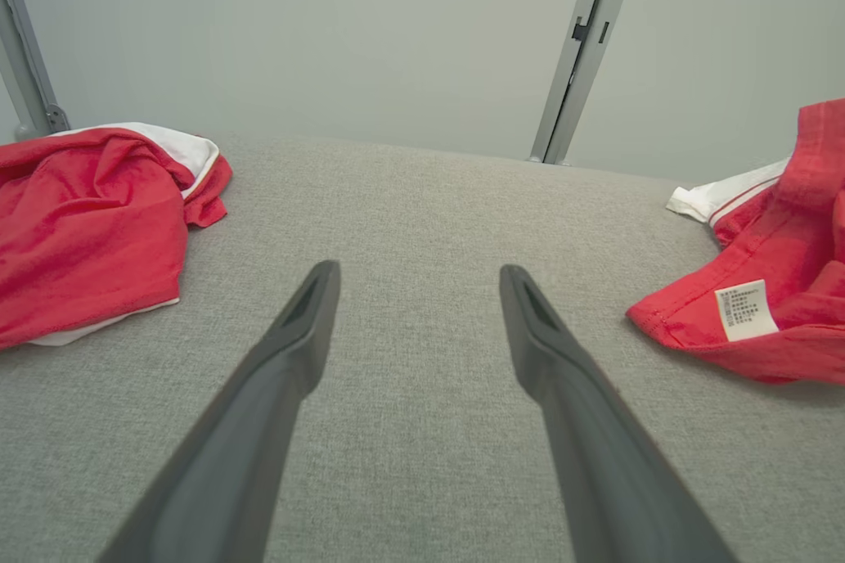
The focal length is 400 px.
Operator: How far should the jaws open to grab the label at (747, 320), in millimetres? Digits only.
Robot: 26
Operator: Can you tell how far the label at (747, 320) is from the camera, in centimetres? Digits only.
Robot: 21.7
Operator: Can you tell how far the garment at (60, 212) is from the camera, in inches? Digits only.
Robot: 8.5
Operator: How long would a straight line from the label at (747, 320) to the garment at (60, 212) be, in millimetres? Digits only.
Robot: 389
